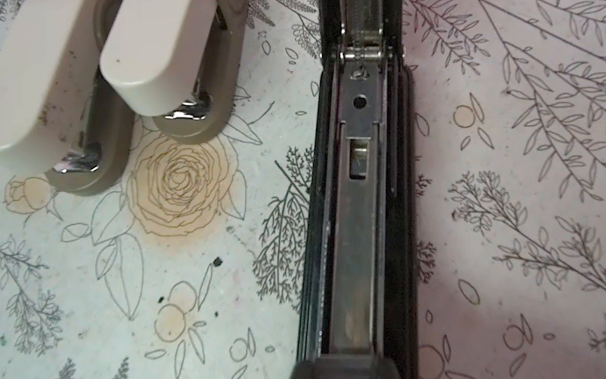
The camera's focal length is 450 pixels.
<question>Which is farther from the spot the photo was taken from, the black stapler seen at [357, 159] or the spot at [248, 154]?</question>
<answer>the spot at [248, 154]</answer>
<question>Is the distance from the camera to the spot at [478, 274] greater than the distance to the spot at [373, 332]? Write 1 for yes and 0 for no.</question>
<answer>1</answer>
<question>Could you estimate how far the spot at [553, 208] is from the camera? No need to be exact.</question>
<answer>133 millimeters</answer>
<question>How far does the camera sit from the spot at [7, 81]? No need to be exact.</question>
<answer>138 millimeters</answer>
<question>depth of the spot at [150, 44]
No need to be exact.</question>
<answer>129 millimeters</answer>
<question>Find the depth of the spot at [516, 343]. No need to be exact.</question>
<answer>130 millimeters</answer>
